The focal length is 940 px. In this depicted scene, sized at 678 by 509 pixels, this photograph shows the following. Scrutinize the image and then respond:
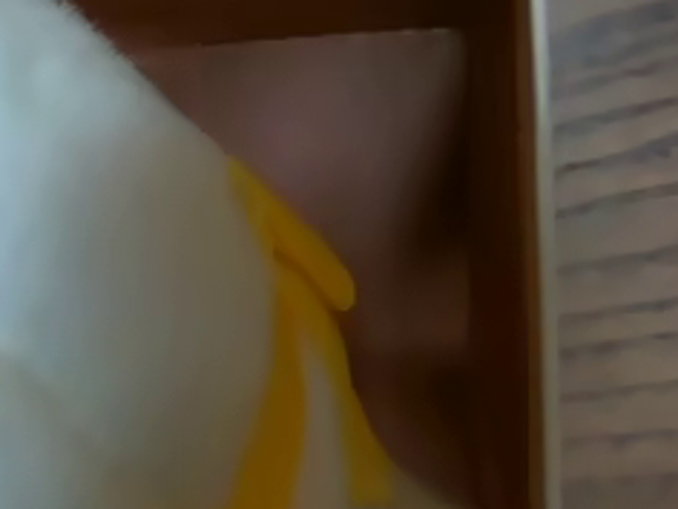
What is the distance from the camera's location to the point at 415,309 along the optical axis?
19.6 centimetres

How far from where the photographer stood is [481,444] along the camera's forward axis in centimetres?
18.6

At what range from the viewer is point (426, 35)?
0.193m

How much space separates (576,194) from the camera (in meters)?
0.196

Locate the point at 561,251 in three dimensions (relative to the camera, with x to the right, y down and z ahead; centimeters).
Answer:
(4.2, 0.0, 19.6)

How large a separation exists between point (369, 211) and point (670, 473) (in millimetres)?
77

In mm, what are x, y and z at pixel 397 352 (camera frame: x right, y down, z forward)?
(11, 20, 196)

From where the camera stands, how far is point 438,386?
19.6cm

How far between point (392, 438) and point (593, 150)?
69 millimetres

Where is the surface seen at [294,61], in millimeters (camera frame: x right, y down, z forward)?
(-10, -40, 196)

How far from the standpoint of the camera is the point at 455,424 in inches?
7.73

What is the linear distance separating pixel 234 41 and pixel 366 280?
0.185 feet

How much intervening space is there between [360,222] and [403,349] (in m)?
0.027

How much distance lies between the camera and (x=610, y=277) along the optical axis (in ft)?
0.643

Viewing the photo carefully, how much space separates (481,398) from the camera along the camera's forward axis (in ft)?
0.609

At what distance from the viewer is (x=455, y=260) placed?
0.640ft
